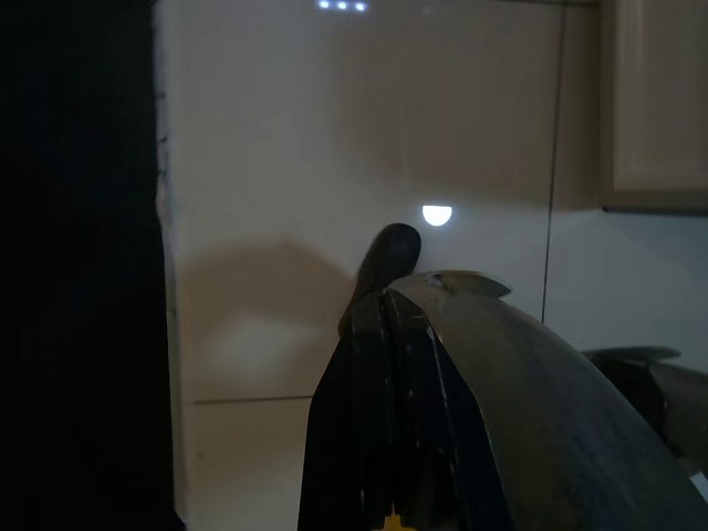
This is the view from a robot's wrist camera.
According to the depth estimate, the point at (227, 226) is 60.2 cm from the camera.
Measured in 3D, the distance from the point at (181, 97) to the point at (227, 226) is 17.5 cm.
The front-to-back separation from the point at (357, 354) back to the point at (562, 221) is 58.6 cm.
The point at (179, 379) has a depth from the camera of 62.6 cm.
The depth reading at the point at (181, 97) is 57.1 cm.
